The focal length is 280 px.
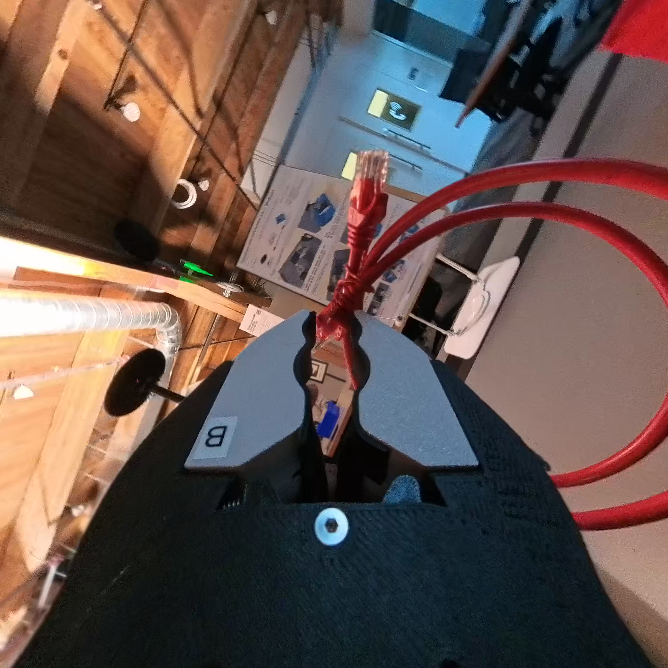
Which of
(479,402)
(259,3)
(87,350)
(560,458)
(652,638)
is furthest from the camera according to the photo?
(259,3)

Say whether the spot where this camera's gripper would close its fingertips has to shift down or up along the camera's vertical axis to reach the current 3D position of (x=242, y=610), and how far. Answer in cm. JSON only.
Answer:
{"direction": "down", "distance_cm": 5.0}

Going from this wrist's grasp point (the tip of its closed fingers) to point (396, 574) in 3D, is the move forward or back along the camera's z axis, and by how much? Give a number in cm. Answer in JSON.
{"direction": "back", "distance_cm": 10.0}

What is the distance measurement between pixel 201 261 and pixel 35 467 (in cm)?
308.3

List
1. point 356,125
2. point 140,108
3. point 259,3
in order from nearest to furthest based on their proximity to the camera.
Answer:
point 140,108 < point 259,3 < point 356,125

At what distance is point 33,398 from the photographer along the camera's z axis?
108.83 inches

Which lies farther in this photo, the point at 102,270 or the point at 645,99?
the point at 102,270

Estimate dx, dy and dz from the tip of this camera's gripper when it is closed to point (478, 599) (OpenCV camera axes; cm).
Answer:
(2.2, 4.9, -10.2)

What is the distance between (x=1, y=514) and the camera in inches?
115.82

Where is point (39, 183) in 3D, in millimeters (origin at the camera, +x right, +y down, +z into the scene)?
(-2210, -1128, 2101)

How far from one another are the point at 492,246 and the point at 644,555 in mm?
650

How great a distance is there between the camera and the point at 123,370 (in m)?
1.45

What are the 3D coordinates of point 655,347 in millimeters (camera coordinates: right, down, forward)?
(293, 12, 255)

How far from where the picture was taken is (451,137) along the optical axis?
463.3cm

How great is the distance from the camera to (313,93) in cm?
461.8

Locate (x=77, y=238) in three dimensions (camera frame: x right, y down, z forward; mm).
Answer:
(-2177, -810, 2378)

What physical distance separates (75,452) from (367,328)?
431.4 cm

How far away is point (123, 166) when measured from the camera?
267.1 centimetres

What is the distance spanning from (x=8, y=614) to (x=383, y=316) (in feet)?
18.32

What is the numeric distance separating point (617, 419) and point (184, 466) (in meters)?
0.36

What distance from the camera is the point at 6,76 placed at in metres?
1.67

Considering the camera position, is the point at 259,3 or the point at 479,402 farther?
the point at 259,3

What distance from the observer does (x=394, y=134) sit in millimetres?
4657

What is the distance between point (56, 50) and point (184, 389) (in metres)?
4.19

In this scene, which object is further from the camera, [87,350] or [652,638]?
[87,350]

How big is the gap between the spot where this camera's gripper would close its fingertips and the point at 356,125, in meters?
5.70

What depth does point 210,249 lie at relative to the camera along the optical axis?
164.74 inches
